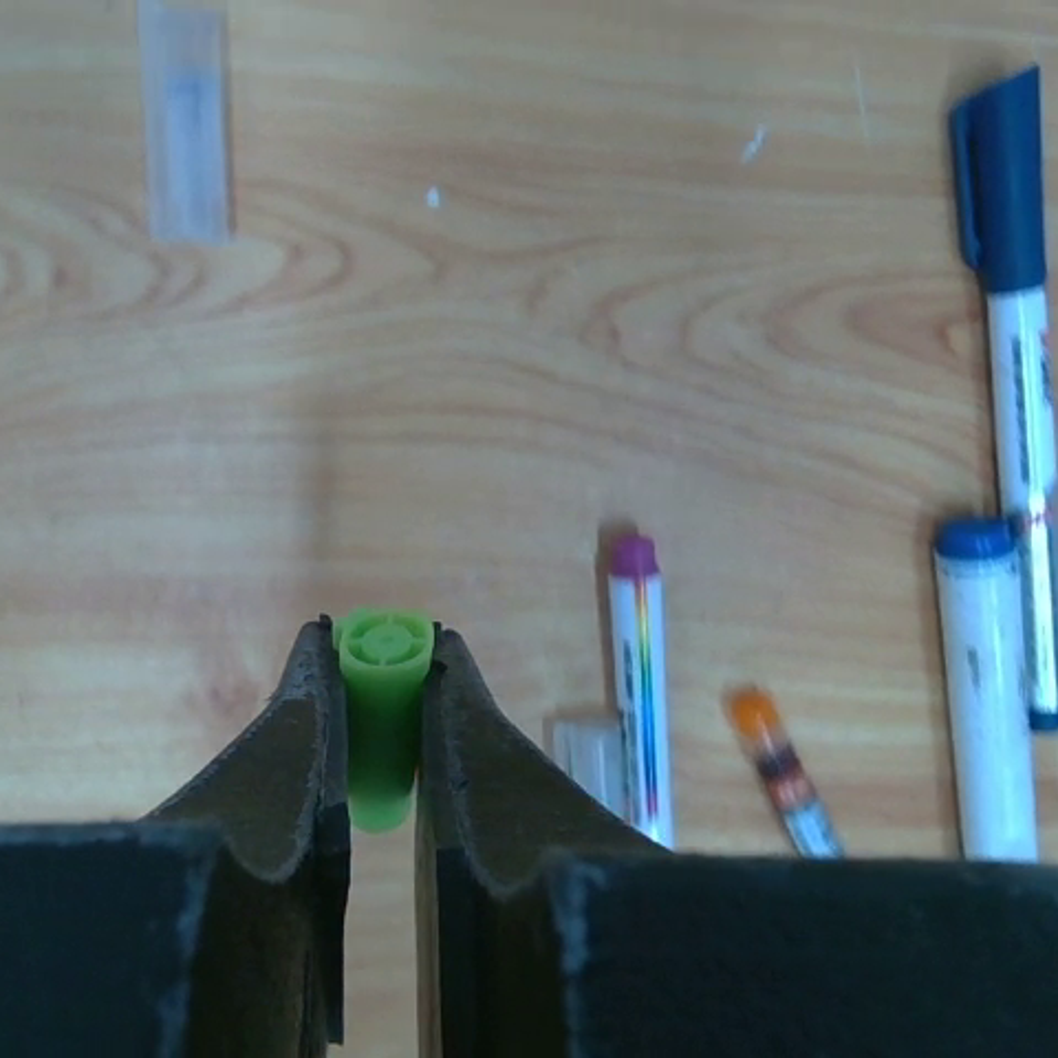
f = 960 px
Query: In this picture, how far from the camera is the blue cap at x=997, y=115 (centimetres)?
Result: 17.9 centimetres
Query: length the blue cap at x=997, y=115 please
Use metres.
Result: 0.039 metres
